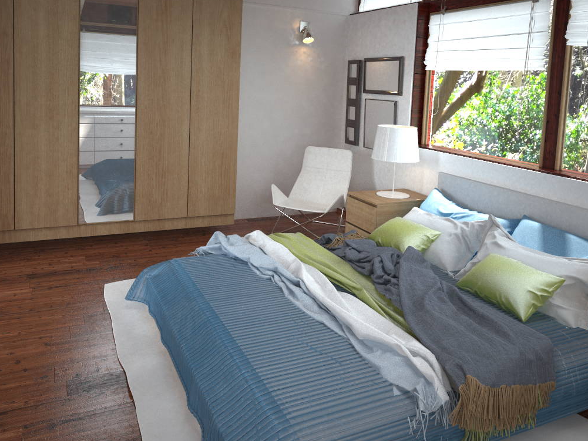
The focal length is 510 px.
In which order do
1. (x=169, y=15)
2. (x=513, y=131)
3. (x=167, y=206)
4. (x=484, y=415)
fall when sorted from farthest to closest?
(x=167, y=206) → (x=169, y=15) → (x=513, y=131) → (x=484, y=415)

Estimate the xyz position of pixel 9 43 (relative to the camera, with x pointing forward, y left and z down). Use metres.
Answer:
(3.57, 2.08, -1.27)

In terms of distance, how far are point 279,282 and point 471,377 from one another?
3.97 feet

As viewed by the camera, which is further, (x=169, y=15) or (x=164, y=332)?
(x=169, y=15)

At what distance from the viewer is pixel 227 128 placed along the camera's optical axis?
4452 mm

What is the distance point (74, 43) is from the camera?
3.75 meters

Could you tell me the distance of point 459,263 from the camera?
335cm

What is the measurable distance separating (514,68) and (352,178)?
2.26 m

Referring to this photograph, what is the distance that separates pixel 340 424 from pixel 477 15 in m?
3.28

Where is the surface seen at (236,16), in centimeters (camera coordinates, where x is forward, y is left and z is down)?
(422, 50, -175)

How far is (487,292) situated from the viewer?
2.82m

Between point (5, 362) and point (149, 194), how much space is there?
6.19 ft

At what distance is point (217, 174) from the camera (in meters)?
4.53

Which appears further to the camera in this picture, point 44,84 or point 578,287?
point 44,84

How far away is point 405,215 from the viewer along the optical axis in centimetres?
422

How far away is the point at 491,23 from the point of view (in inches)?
147

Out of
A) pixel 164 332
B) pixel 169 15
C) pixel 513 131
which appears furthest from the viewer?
pixel 169 15

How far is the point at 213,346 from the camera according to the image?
2356 mm

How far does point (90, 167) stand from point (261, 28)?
217cm

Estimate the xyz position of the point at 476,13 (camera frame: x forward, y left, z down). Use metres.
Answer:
(3.85, -1.45, -1.62)

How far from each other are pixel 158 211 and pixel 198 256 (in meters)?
1.22

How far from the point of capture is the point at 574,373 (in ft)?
7.68

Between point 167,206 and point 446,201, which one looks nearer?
point 446,201
